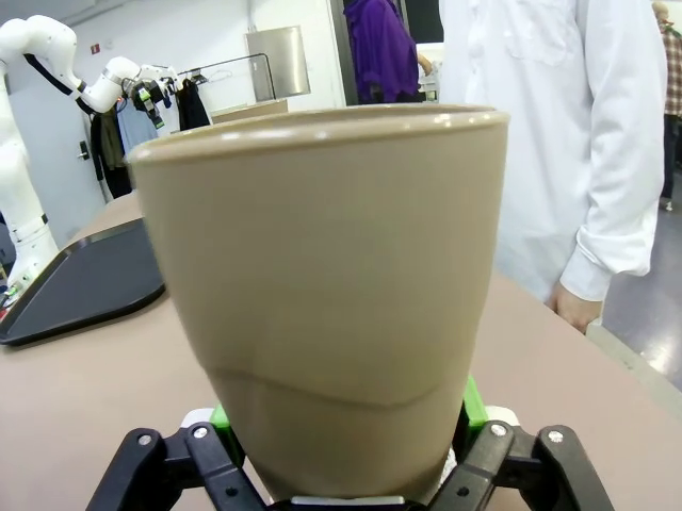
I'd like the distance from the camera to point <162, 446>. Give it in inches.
Point <162, 446> sits about 3.5 inches away.
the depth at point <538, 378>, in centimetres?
Estimated at 19.8 centimetres.
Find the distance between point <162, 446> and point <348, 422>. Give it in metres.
About 0.054 metres.
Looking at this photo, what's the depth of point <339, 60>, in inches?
That's 153.5 inches.
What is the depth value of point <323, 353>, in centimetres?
Somewhere near 6.7 centimetres.
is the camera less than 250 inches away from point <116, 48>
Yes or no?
Yes
